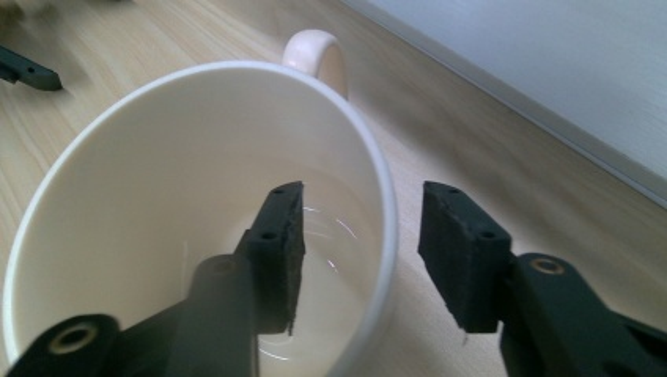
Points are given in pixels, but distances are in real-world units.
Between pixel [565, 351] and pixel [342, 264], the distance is 10.9 cm.
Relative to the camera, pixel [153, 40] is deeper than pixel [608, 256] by 9.5 cm.
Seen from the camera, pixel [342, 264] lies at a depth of 15.2 cm.
